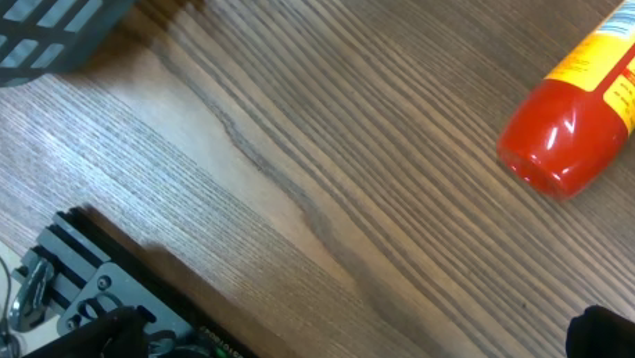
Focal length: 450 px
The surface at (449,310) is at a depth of 31cm.
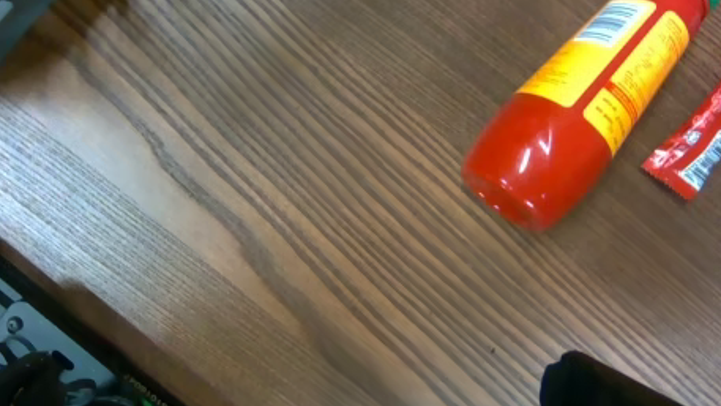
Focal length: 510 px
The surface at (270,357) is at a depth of 32cm.
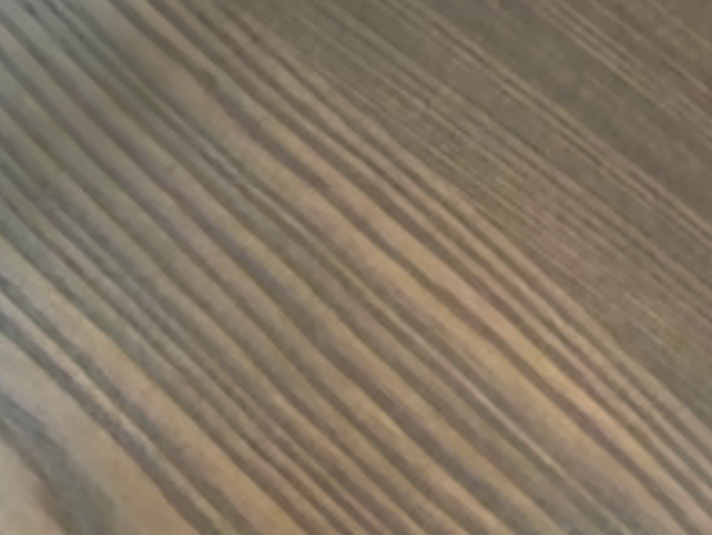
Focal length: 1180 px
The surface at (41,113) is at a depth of 31cm.
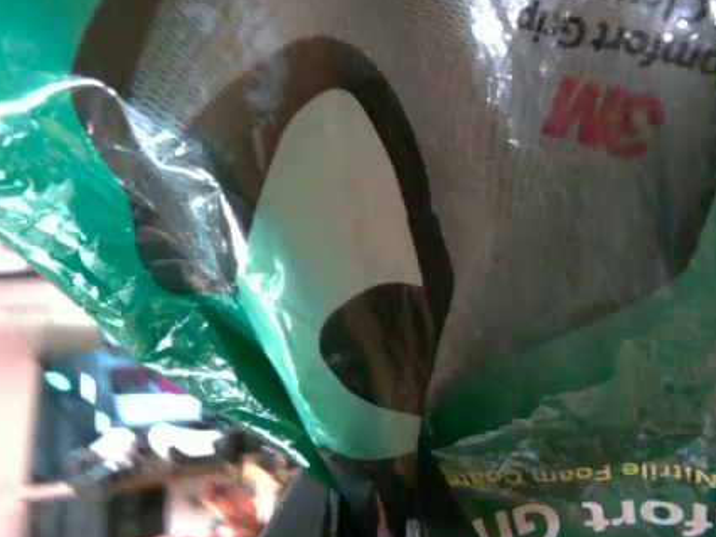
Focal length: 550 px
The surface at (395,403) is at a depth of 7cm.
